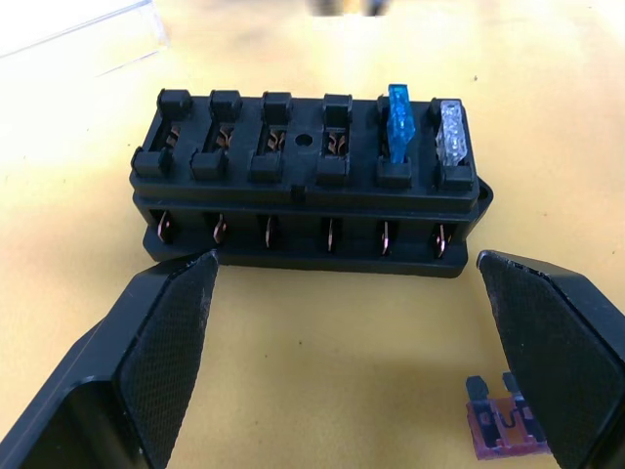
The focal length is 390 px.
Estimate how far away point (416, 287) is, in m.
0.11
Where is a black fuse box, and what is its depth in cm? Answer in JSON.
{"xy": [276, 180], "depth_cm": 9.5}
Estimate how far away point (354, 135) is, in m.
0.10
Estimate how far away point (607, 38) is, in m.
0.17
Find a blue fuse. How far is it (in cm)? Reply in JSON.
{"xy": [400, 126], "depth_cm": 9.1}
